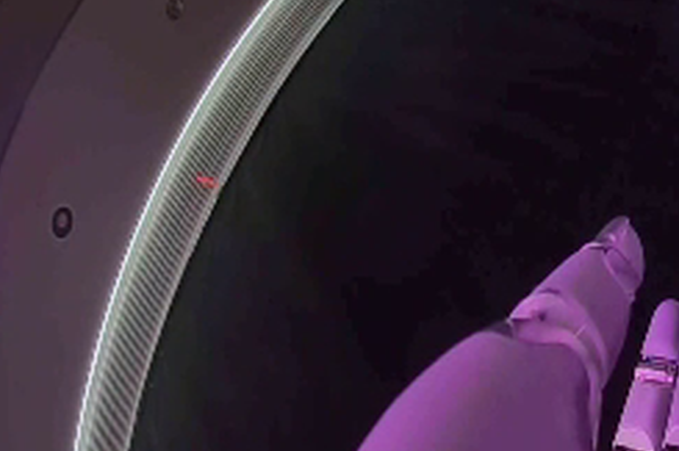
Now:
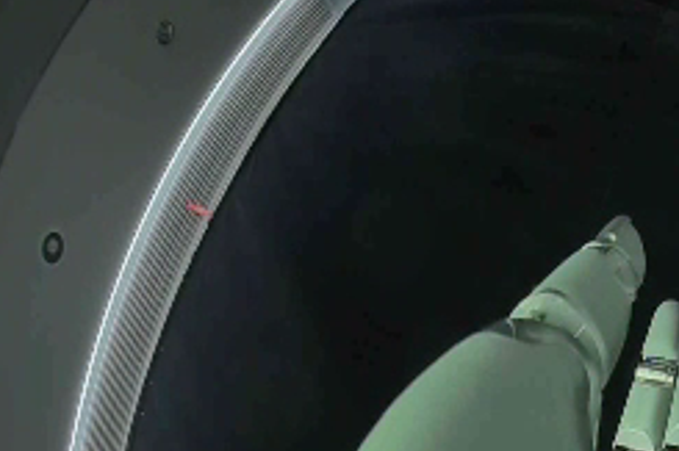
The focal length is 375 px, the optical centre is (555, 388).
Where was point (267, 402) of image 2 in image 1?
[277, 369]
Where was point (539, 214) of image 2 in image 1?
[549, 187]
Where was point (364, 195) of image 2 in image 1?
[375, 166]
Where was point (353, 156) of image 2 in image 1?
[364, 128]
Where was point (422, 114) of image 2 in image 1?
[433, 88]
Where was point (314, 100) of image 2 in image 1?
[324, 74]
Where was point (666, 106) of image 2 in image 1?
[675, 86]
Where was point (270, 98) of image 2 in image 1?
[279, 71]
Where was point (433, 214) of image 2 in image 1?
[444, 185]
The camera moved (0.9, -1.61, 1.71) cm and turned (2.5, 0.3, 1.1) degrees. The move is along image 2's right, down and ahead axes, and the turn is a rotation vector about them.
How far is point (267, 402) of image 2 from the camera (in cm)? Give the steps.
Match in image 1: (277, 369)
Lens distortion: too large to triangulate
Depth ≈ 66.7 cm
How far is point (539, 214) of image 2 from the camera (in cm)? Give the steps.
Match in image 1: (549, 187)
Lens distortion: too large to triangulate
Depth ≈ 66.3 cm
